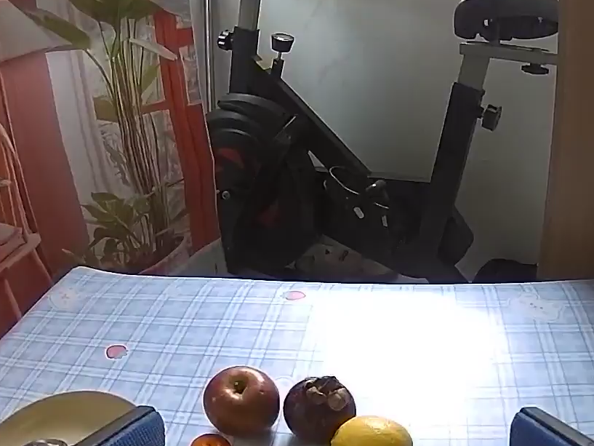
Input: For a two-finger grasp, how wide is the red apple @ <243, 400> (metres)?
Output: It measures about 0.066 meters.
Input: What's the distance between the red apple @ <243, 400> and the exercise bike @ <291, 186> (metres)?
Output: It's about 1.004 meters.
